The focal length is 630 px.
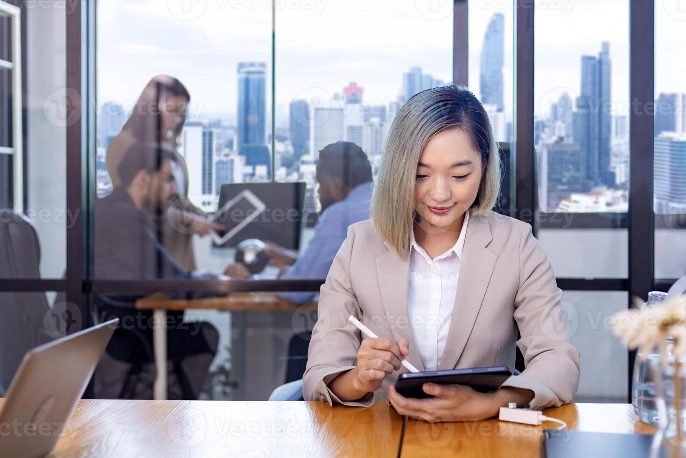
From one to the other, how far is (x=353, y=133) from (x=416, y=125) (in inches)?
47.4

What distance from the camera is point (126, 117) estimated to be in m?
2.79

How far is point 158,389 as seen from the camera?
2.93 meters

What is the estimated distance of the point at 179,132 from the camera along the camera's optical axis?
2.85 meters

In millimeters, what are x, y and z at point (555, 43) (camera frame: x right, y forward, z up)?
(864, 2562, 752)

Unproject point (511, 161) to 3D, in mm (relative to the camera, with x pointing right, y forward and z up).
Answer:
(677, 2529, 269)

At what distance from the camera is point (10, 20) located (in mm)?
2693

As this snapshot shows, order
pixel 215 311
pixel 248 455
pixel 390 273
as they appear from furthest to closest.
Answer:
pixel 215 311
pixel 390 273
pixel 248 455

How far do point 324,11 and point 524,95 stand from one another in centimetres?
97

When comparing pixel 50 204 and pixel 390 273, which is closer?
pixel 390 273

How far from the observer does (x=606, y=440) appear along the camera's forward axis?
109 centimetres

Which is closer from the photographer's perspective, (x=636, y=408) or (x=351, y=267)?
(x=636, y=408)

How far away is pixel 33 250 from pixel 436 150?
197 centimetres

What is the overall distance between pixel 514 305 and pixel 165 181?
1.78m

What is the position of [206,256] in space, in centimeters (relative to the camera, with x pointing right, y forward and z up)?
(-62, 287, -13)

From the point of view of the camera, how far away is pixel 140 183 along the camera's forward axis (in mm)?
2838

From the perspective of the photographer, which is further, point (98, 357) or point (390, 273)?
point (390, 273)

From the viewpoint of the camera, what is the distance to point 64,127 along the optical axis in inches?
105

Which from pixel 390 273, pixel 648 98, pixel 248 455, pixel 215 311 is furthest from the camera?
pixel 215 311

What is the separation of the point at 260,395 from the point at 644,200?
190 centimetres

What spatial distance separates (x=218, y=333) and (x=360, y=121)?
1199 millimetres

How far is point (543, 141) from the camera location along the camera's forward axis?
2609mm

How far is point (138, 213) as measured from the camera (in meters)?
2.83
